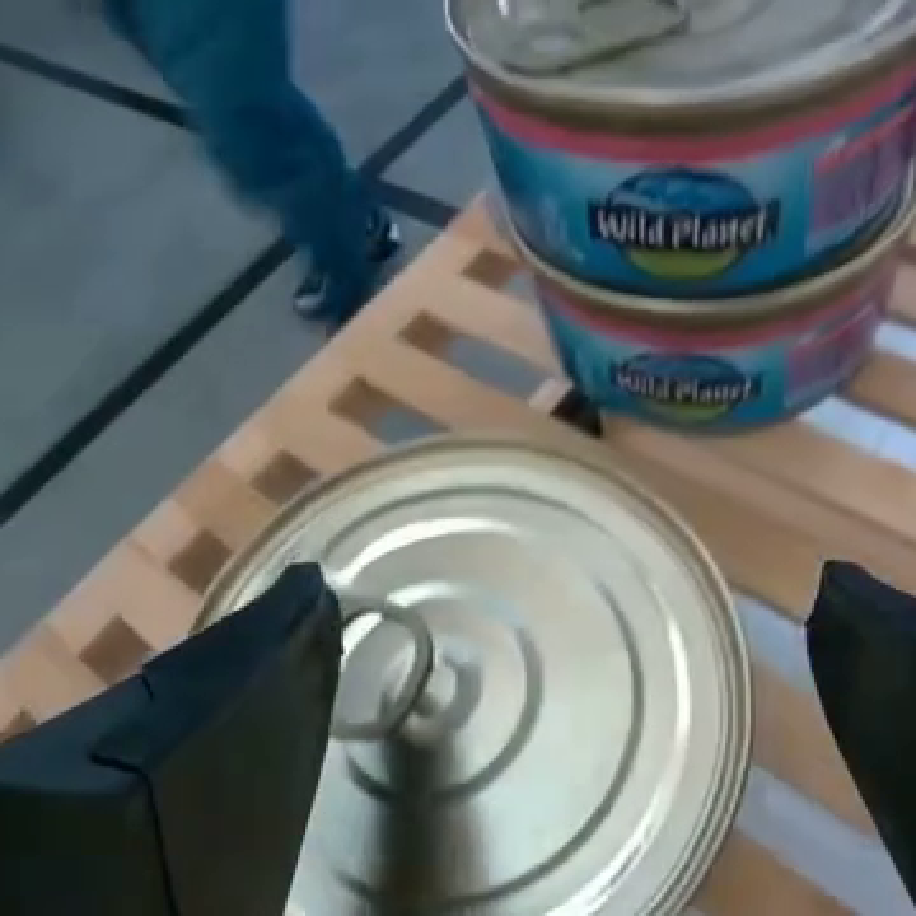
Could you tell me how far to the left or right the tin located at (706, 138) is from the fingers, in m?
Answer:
0.020 metres to the right
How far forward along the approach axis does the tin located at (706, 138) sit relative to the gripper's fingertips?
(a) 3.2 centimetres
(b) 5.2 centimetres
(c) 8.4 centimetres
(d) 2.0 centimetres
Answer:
a
